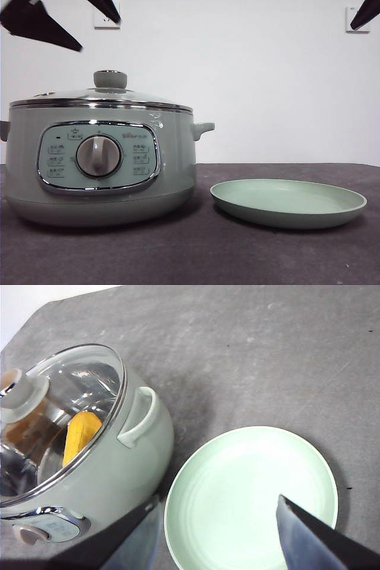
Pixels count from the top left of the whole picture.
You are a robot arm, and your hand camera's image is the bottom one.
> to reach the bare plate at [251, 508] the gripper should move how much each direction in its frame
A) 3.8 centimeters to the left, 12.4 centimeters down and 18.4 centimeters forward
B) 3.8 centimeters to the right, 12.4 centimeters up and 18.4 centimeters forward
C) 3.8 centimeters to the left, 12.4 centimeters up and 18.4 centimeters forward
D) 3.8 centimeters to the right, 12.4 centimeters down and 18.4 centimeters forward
D
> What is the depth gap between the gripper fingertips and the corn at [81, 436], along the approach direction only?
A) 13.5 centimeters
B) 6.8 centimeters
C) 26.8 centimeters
C
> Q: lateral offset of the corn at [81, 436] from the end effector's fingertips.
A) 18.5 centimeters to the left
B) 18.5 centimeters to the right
A
